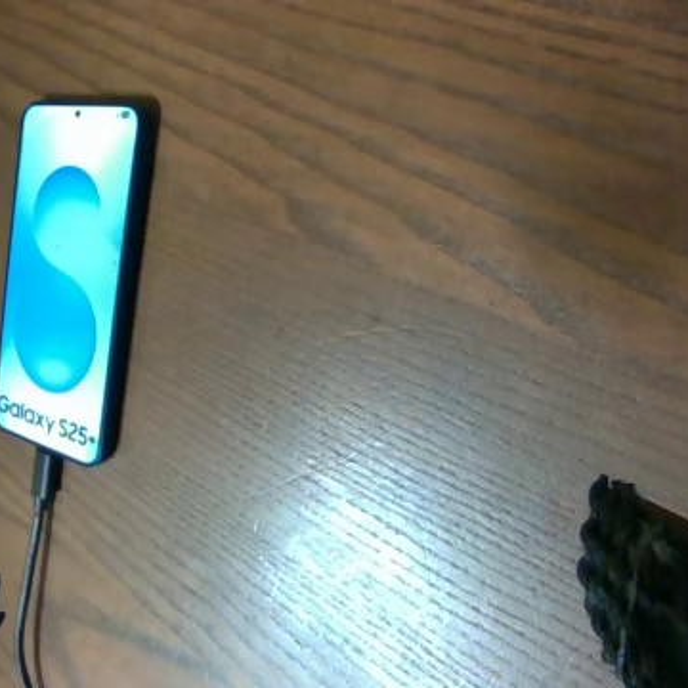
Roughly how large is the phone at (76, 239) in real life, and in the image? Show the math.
Real span ≈ 15.5 cm
Edge pixels: (51, 450), (93, 98)
Span in the image = √((93 - 51)² + (450 - 98)²) = 354 px
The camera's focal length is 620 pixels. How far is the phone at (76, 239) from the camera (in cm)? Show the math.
Depth = focal length × real span / span in the image = 620 × 15.5 / 354 = 27.1 cm
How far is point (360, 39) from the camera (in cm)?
21.3
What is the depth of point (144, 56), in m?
0.258
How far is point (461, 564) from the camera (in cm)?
20.5
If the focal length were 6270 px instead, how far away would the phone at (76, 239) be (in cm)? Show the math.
Depth = focal length × real span / span in the image = 6270 × 15.5 / 354 = 274.5 cm
